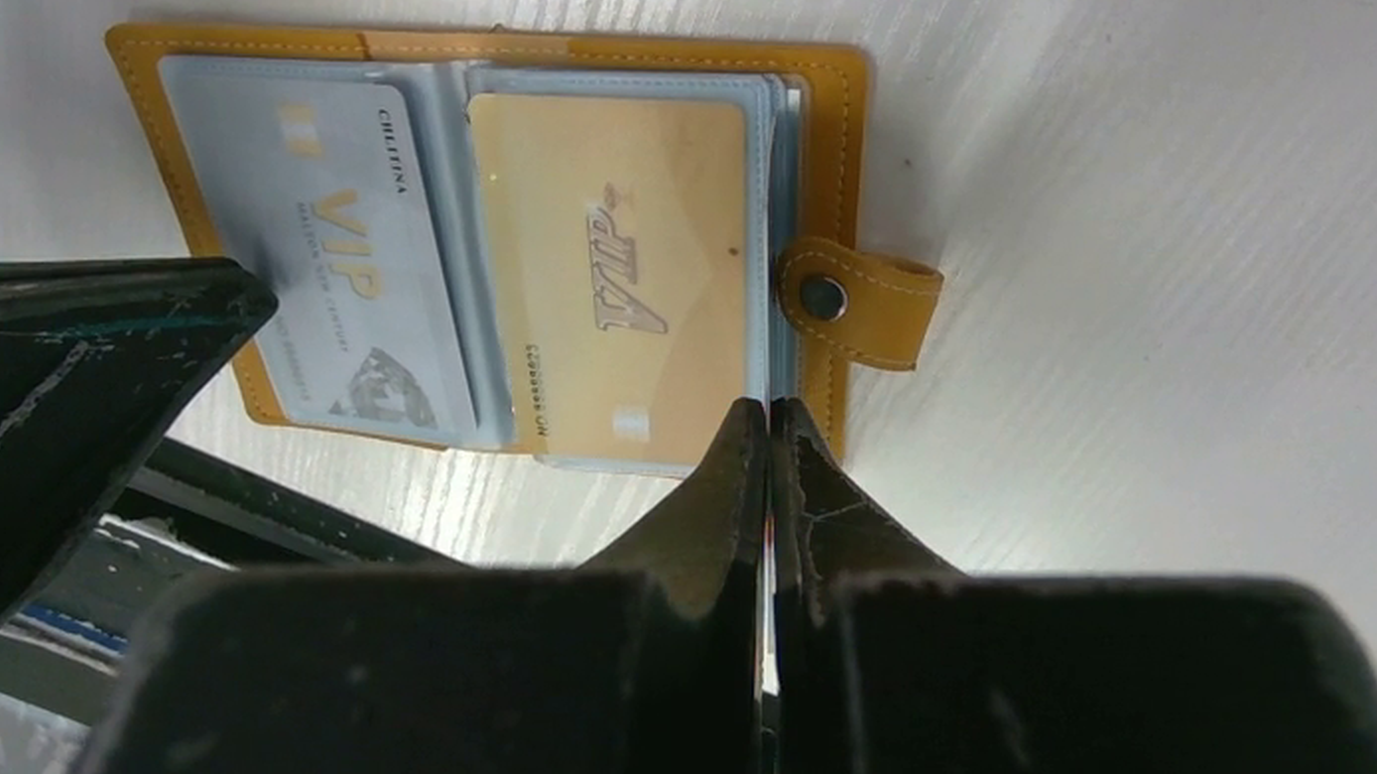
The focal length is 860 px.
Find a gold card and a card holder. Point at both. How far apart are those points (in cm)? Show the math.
Gold card: pixel (610, 171), depth ≈ 17.1 cm
Card holder: pixel (510, 102), depth ≈ 16.8 cm
Offset in the image plane ≈ 2.3 cm
Depth offset = 17.1 - 16.8 = 0.3 cm
Total distance = sqrt(offset in the image plane^2 + depth offset^2) = sqrt(2.3^2 + 0.3^2) = 2.3 cm
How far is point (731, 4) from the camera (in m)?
0.162
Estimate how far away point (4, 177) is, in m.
0.208
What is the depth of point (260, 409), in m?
0.225
